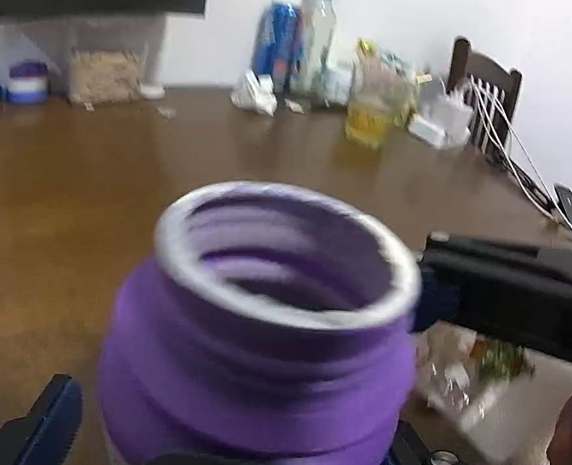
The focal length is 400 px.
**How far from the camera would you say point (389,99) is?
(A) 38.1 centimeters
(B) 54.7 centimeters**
B

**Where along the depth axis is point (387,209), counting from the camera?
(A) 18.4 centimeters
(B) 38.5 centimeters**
B

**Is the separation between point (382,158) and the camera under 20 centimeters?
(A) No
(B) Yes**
A

